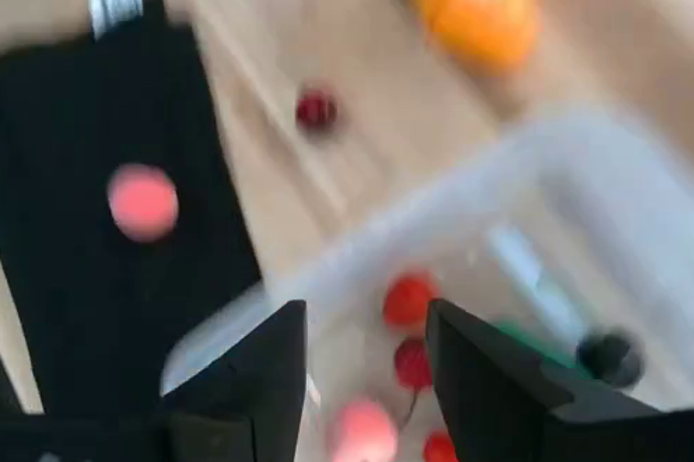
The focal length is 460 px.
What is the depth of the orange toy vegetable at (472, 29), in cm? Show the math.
Actual size ≈ 5.0 cm
Edge pixels: (428, 29), (536, 29)
Size in the image = 536 - 428 = 108 px
Distance from the camera = focal length × actual size / size in the image = 460 × 5.0 / 108 = 21.3 cm
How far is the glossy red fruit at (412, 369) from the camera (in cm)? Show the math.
Actual size ≈ 2.4 cm
Edge pixels: (405, 338), (417, 389)
Size in the image = √((417 - 405)² + (389 - 338)²) = 52 px
Distance from the camera = focal length × actual size / size in the image = 460 × 2.4 / 52 = 21.2 cm
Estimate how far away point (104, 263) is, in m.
0.253
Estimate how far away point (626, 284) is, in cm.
20.0
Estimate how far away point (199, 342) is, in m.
0.241
